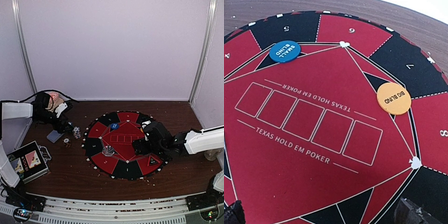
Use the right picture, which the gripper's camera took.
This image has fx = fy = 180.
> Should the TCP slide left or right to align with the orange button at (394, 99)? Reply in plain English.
Should be right.
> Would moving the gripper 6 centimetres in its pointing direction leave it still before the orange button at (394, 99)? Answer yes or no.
yes
